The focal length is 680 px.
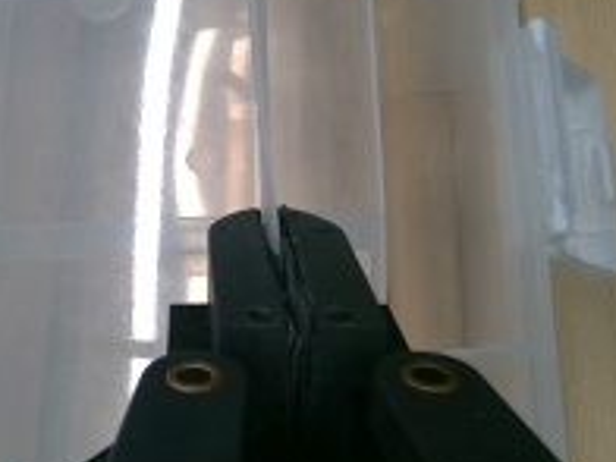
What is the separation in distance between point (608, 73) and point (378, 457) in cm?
26.2

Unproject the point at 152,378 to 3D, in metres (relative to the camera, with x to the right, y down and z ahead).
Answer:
(-0.017, 0.016, 0.072)

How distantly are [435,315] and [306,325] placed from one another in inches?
7.82

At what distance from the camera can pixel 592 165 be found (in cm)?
22.7

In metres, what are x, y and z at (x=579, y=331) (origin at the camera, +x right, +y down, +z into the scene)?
(0.098, 0.037, 0.271)

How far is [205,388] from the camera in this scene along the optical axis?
0.07m

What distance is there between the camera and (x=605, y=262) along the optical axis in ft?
0.73

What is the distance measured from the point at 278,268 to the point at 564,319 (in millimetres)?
199

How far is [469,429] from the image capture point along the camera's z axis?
6.7 centimetres

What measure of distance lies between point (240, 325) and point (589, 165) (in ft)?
0.58

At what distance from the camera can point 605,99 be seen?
29.4 centimetres

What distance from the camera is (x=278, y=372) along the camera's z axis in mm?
81

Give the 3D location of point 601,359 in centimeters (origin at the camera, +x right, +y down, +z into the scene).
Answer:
(10.5, 4.7, 26.7)

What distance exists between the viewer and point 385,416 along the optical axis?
0.07 metres

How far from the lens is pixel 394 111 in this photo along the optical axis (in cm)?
30.1

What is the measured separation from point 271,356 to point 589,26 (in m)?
0.27

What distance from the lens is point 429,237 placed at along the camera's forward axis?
0.28 meters
